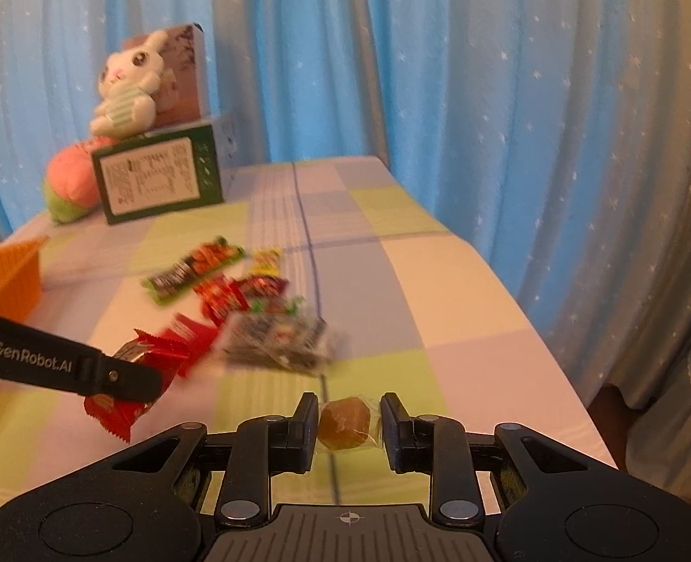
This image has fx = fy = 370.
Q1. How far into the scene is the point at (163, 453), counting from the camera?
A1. 7.5 centimetres

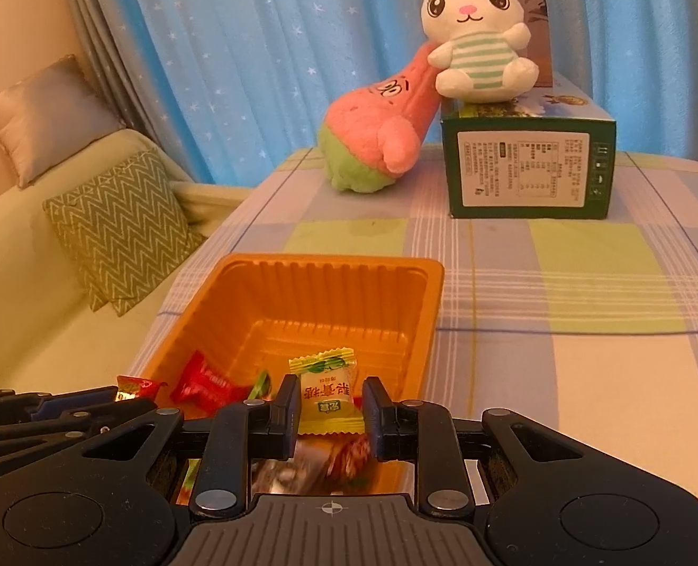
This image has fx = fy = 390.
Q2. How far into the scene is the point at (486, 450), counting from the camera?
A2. 8.3 centimetres

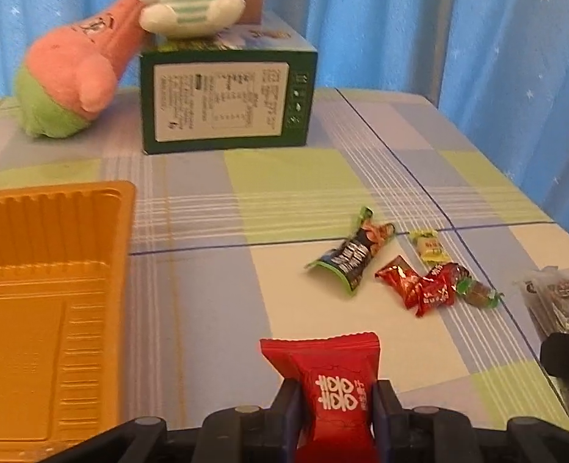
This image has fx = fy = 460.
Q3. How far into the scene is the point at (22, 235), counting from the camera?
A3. 35.6 centimetres

